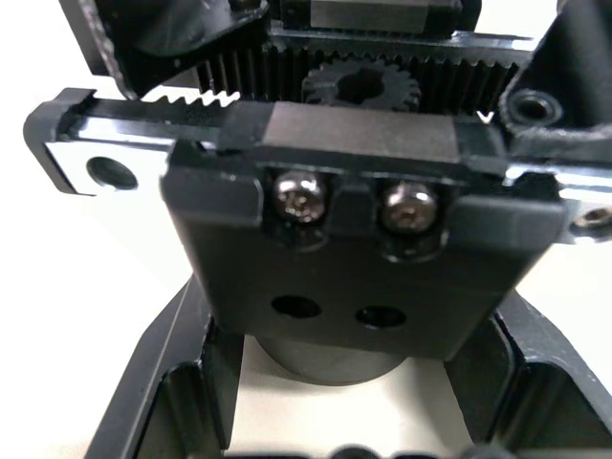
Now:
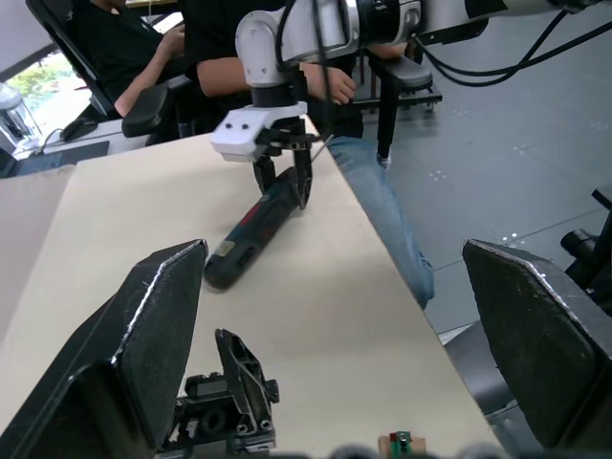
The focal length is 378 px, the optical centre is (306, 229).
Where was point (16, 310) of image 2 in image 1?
out of view
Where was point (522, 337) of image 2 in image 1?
on the gripper
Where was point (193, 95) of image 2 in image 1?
out of view
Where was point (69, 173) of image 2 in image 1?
out of view
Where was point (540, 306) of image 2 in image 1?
on the gripper
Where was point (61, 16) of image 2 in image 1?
out of view
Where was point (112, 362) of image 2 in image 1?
on the gripper
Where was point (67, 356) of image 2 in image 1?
on the gripper
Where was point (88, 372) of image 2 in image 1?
on the gripper
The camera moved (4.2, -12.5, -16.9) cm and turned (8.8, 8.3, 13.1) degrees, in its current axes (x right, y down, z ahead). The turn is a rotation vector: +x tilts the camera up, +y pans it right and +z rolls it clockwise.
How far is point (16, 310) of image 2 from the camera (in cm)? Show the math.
Match in image 1: out of view, so can't triangulate
Depth by eye ≈ 38.2 cm
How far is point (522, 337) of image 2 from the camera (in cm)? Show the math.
Match in image 1: it moves with the camera, so can't triangulate
Depth by eye ≈ 7.5 cm
